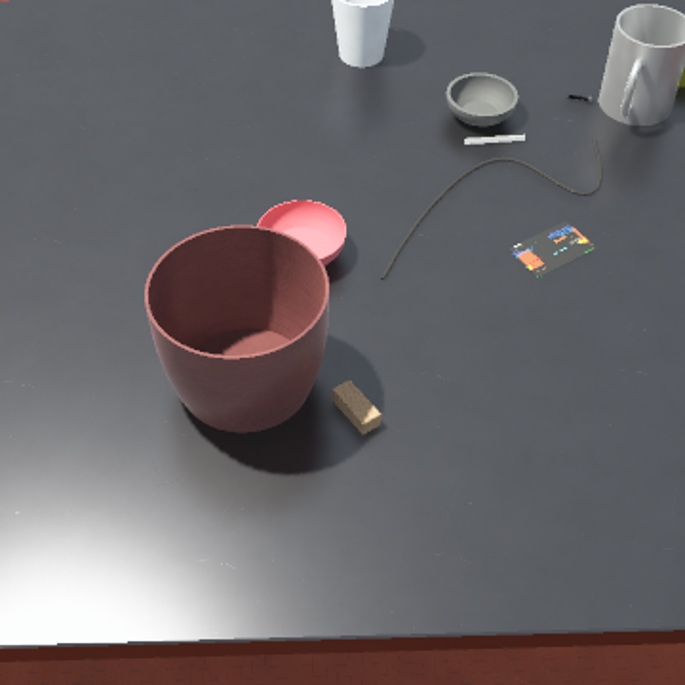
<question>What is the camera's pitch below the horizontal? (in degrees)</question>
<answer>49</answer>
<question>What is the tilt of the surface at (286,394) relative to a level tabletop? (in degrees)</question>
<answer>81</answer>
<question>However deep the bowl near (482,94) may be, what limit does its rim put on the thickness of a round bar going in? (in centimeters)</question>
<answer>8.0</answer>
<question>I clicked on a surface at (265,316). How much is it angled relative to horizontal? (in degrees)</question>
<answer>75</answer>
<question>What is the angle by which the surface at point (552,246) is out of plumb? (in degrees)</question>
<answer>90</answer>
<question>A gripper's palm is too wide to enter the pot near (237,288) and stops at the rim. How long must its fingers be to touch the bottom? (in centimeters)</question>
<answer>12.8</answer>
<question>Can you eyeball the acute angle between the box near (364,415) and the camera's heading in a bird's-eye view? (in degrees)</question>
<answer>36</answer>
